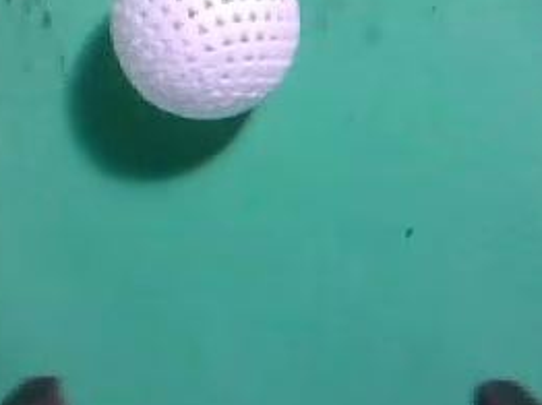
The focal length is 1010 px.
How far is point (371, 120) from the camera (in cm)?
24.2
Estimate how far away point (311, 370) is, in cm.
23.9
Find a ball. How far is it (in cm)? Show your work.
Location: (205, 13)
Opposite edges: (110, 23), (298, 23)
Span in pixels = 298 - 110 = 188 px
Real span: about 3.9 cm
Depth = focal length * real span / span in pixels = 1010 * 3.9 / 188 = 21.0 cm
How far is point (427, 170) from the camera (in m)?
0.241
